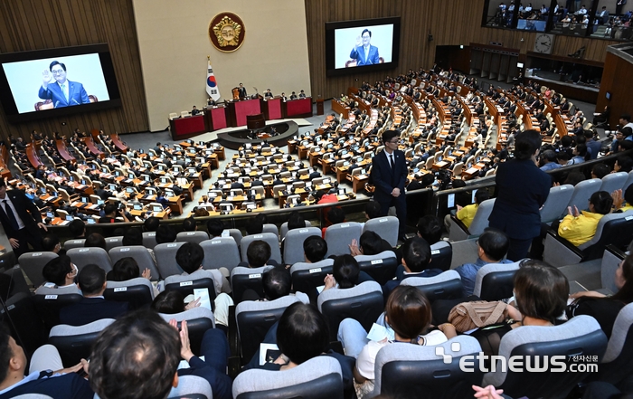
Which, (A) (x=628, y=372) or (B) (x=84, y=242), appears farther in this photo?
(B) (x=84, y=242)

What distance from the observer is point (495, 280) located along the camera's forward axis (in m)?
2.73

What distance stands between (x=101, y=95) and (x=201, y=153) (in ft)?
18.6

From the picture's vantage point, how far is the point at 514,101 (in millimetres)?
16078

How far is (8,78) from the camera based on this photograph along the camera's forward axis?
1448 centimetres

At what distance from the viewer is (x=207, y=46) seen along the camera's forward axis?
17828mm

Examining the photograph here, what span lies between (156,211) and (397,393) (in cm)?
923

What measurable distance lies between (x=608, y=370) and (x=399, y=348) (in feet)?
3.91

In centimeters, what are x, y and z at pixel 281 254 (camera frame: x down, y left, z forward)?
(69, 43, 521)

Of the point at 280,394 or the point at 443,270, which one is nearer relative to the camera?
the point at 280,394

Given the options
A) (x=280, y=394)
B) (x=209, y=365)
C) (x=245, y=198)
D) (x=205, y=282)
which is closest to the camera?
(x=280, y=394)

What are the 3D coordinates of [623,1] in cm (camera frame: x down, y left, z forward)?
(-880, -1364, 1856)

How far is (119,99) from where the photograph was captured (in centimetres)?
1683

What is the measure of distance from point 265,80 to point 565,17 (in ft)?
45.8

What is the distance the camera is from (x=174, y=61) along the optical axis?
17.4 metres

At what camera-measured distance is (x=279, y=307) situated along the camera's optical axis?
2633 millimetres

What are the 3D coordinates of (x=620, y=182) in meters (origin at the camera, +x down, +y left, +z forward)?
(-0.20, -3.50, 4.81)

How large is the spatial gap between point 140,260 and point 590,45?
19212 millimetres

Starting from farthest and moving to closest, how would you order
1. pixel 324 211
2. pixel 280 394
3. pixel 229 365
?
pixel 324 211 > pixel 229 365 > pixel 280 394

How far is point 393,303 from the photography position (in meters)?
2.06

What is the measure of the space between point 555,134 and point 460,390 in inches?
474

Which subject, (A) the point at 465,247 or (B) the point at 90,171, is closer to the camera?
(A) the point at 465,247

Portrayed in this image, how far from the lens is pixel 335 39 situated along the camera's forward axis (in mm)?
19812
